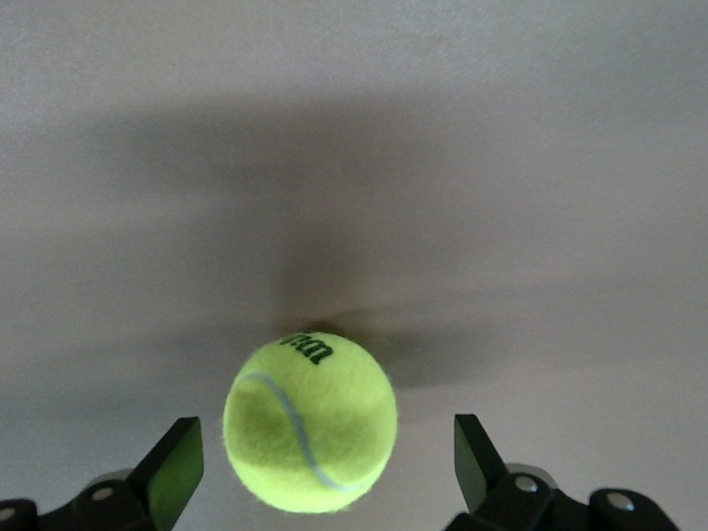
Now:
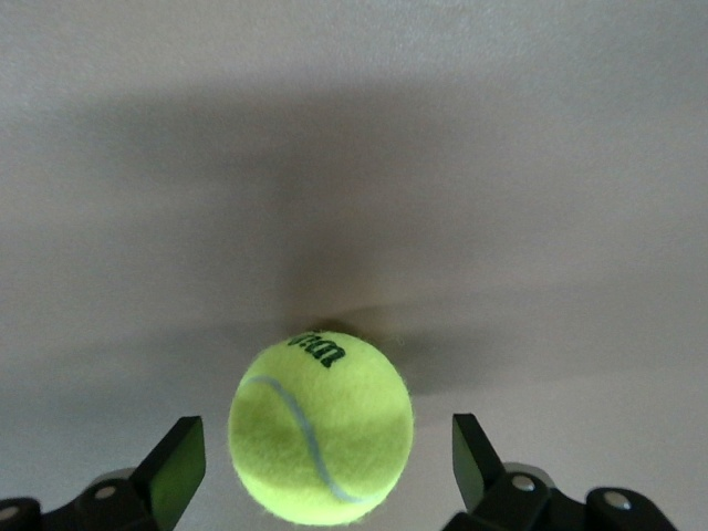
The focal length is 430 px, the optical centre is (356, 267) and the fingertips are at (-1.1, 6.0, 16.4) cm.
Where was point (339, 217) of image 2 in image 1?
[330, 224]
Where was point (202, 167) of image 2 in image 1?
[201, 178]
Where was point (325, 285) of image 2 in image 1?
[317, 289]
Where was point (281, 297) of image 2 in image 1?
[275, 299]
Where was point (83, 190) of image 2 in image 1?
[89, 199]
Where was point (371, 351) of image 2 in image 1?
[357, 350]
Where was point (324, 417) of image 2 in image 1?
[312, 410]
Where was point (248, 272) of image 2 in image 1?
[243, 277]
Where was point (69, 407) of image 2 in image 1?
[70, 406]
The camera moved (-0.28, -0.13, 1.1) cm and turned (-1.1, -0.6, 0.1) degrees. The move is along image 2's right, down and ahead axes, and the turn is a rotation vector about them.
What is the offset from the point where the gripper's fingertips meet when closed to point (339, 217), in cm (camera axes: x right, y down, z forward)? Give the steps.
Match in image 1: (330, 224)
Lens distortion: small
Without the rotation = (330, 224) rotated by (1.1, 0.6, -0.1) degrees = (334, 216)
Shift in x = 334 - 339 = -5 px, too small to triangulate
Estimated depth ≈ 15.3 cm
Right of the camera = (x - centre x) × depth / focal length = (339 - 356) × 15.3 / 430 = -0.6 cm
Down from the camera = (y - centre y) × depth / focal length = (217 - 267) × 15.3 / 430 = -1.8 cm
Offset = (right, down, depth) - fingertips = (-0.6, -1.8, 15.3) - (-1.1, 6.0, 16.4) = (0.5, -7.8, -1.1) cm
Is that point where the fingertips would close? no
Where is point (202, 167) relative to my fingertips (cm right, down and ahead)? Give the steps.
Match in image 1: (201, 178)
Lens distortion: small
Without the rotation = (201, 178) rotated by (1.1, 0.6, -0.1) degrees = (205, 170)
Shift in x = 205 - 202 = 3 px, too small to triangulate
Estimated depth ≈ 14.7 cm
Right of the camera = (x - centre x) × depth / focal length = (202 - 356) × 14.7 / 430 = -5.3 cm
Down from the camera = (y - centre y) × depth / focal length = (167 - 267) × 14.7 / 430 = -3.4 cm
Offset = (right, down, depth) - fingertips = (-5.3, -3.4, 14.7) - (-1.1, 6.0, 16.4) = (-4.2, -9.4, -1.7) cm
Is that point where the fingertips would close? no
